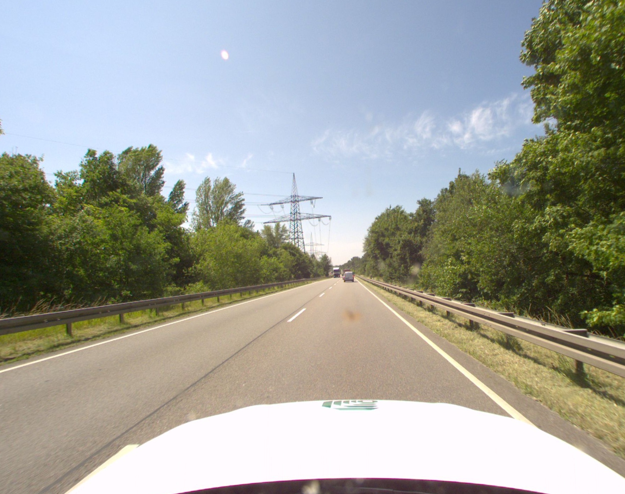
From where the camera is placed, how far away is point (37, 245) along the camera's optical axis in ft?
47.0

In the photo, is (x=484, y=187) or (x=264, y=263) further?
(x=264, y=263)

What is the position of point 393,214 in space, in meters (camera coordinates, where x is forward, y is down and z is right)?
(56.66, -5.21, 13.94)

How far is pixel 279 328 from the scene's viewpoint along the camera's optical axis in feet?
31.1

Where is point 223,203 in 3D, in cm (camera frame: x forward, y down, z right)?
(5975, -703, -1449)

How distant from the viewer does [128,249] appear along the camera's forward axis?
55.5ft

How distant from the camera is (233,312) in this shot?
47.0ft

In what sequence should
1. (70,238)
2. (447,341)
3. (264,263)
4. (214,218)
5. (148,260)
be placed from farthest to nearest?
(214,218) → (264,263) → (148,260) → (70,238) → (447,341)

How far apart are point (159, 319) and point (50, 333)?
2.84 meters

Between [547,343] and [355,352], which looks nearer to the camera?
[547,343]

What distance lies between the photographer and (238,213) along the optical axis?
61320 mm

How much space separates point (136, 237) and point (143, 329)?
9.29 metres

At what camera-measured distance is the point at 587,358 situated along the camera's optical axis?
136 inches

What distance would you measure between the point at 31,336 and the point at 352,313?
9620 millimetres

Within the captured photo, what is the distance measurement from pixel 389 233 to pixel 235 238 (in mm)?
25878

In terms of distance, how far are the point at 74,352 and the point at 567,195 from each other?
46.6ft

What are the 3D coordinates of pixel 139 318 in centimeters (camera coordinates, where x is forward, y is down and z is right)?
(1370, 274, -656)

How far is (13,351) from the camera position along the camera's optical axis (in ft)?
25.6

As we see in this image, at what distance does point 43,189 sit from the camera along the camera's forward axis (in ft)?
50.1

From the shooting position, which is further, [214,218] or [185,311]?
[214,218]

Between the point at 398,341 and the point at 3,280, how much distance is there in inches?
556

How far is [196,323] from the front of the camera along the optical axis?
11.4 metres

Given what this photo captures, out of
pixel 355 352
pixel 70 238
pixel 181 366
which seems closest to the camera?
pixel 181 366
